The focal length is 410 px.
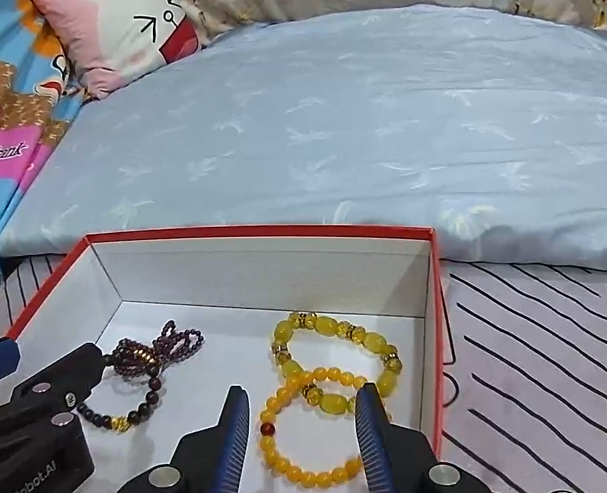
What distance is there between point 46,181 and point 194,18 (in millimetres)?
690

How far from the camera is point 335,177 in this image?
0.314m

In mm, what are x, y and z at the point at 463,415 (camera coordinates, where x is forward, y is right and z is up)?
(181, 81, -82)

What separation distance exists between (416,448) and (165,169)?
13.97 inches

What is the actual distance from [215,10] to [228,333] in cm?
96.2

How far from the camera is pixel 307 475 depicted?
0.168m

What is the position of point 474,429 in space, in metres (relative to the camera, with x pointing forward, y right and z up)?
(0.174, 0.085, -0.087)

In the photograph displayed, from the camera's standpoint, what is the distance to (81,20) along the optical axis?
0.658 metres

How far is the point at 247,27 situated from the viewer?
0.921 metres

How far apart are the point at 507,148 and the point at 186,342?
0.991ft

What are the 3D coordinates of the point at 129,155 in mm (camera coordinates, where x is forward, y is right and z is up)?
(427, -194, 106)

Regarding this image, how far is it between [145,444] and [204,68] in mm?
682

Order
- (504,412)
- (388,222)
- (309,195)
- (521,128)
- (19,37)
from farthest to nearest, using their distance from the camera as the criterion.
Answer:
1. (19,37)
2. (521,128)
3. (309,195)
4. (388,222)
5. (504,412)

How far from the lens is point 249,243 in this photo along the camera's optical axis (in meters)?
0.232

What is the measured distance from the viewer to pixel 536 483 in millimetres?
144

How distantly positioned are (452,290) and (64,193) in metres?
0.391

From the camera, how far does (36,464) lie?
0.076 metres

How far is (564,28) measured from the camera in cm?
70.7

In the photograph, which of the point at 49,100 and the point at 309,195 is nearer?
the point at 309,195

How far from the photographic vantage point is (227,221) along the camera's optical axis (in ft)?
0.946

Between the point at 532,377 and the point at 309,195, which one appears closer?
the point at 532,377

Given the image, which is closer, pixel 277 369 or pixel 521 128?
pixel 277 369

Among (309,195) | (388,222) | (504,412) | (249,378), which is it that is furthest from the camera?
(309,195)
